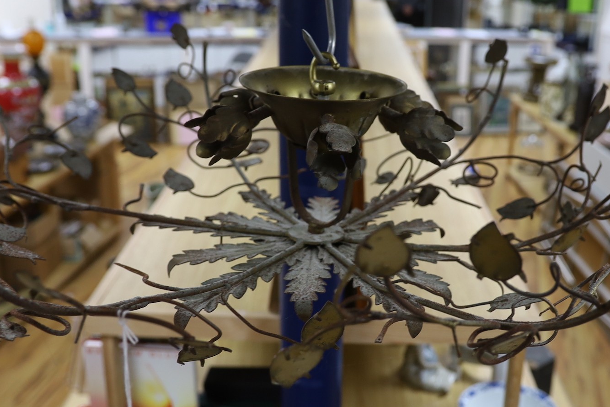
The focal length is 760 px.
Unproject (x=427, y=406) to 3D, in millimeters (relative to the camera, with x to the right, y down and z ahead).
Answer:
(293, 487, 1803)

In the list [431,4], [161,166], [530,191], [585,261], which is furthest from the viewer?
[431,4]

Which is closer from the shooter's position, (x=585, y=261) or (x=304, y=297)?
(x=304, y=297)

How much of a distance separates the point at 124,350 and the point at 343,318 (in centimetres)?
30

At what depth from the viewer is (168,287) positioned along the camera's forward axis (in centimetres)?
65

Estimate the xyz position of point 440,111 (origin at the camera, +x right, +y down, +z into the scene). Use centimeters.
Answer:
(13, -9, 72)

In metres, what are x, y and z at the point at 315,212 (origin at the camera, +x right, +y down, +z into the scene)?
(0.01, 0.01, 0.92)

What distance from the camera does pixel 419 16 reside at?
9986 mm

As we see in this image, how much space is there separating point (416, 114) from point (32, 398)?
332cm

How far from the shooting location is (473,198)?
1494mm

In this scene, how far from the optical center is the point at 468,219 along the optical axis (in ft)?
4.43

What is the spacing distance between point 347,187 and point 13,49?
7.74 metres

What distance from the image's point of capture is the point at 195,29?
8.50 metres

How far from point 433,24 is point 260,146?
9494 millimetres

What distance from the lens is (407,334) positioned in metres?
1.22

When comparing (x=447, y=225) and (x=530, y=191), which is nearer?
(x=447, y=225)

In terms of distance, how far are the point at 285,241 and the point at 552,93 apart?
4.71 m

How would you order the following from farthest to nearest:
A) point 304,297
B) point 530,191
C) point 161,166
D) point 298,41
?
1. point 161,166
2. point 530,191
3. point 298,41
4. point 304,297

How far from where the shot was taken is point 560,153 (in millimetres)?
4657

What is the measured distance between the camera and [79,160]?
3.54ft

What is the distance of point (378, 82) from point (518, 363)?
0.77m

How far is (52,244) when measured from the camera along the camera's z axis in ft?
15.3
